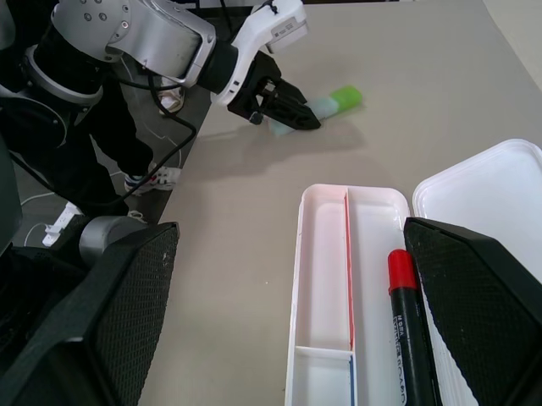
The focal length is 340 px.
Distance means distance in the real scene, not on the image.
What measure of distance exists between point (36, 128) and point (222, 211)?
0.183m

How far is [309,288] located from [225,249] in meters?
0.077

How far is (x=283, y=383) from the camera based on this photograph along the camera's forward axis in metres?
0.217

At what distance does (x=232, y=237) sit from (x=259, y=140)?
0.119 m

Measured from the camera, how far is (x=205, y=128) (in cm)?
37.2

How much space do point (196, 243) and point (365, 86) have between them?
26.2cm

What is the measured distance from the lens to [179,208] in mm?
306

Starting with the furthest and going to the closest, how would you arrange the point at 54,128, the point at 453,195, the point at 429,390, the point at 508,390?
the point at 54,128
the point at 453,195
the point at 429,390
the point at 508,390

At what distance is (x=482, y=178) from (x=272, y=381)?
0.194 meters

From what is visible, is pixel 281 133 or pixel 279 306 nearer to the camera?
pixel 279 306

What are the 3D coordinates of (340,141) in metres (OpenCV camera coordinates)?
(0.073, -0.064, 0.335)

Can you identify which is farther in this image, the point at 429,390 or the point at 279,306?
the point at 279,306

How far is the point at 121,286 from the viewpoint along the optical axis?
64 millimetres

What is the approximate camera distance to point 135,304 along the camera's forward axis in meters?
0.069

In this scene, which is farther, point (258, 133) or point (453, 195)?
point (258, 133)

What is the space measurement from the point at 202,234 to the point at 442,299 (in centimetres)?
22.7

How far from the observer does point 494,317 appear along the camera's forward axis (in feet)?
0.212

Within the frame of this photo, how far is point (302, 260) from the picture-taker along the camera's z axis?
250 millimetres

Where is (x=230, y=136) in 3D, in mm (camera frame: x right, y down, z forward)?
(-39, -74, 359)

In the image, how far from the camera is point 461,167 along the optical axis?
0.773ft

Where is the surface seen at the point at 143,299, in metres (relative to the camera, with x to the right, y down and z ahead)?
(-0.027, 0.021, 0.073)

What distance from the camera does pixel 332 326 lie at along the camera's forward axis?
0.739 ft

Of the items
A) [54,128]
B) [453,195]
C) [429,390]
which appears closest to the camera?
[429,390]
